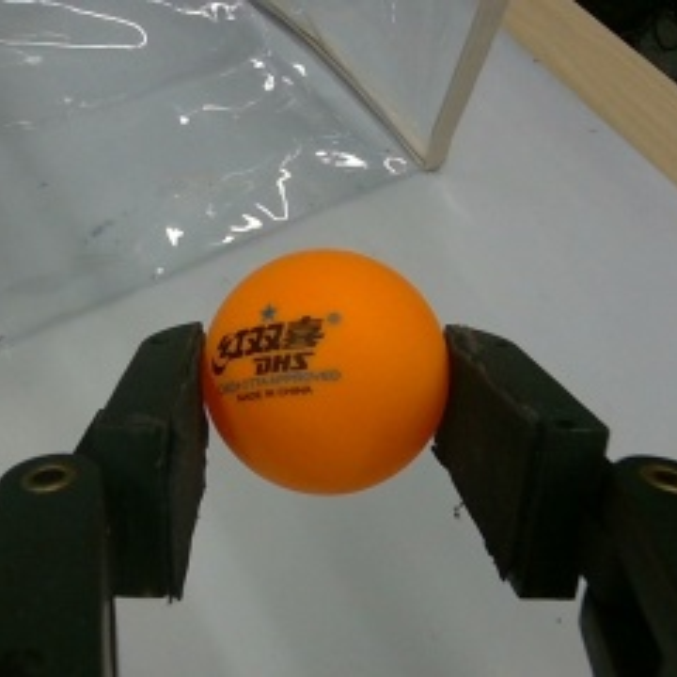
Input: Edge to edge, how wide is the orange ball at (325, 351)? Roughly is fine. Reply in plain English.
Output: A grasp on the orange ball at (325, 351) requires a jaw opening of about 3 centimeters.
